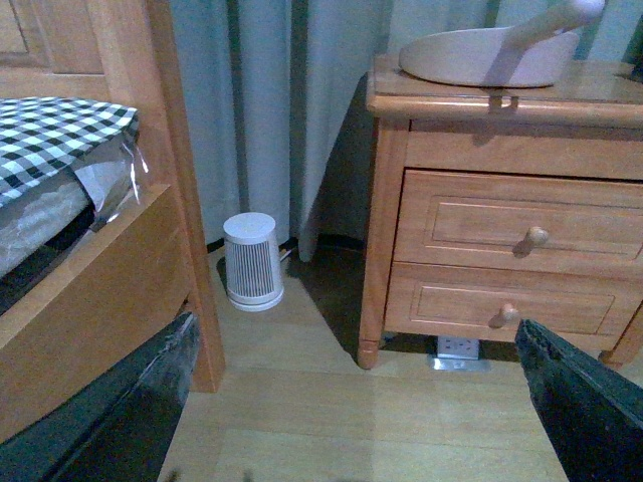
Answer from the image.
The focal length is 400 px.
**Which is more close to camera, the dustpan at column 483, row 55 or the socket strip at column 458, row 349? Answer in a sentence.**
Between the dustpan at column 483, row 55 and the socket strip at column 458, row 349, the one closer to the camera is the dustpan.

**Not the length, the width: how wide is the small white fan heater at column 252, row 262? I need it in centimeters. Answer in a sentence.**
A grasp on the small white fan heater at column 252, row 262 requires a jaw opening of about 11.8cm.

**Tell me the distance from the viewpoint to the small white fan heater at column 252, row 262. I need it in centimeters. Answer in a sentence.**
The small white fan heater at column 252, row 262 has a depth from the camera of 84.5cm.

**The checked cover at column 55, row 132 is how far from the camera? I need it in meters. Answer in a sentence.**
From where the picture was taken, the checked cover at column 55, row 132 is about 0.345m away.

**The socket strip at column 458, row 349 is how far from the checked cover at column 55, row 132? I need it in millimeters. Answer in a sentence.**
The socket strip at column 458, row 349 lies at a distance from the checked cover at column 55, row 132 of about 730mm.

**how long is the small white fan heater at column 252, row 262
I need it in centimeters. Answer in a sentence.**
Along its longest axis, the small white fan heater at column 252, row 262 measures 22.3cm.

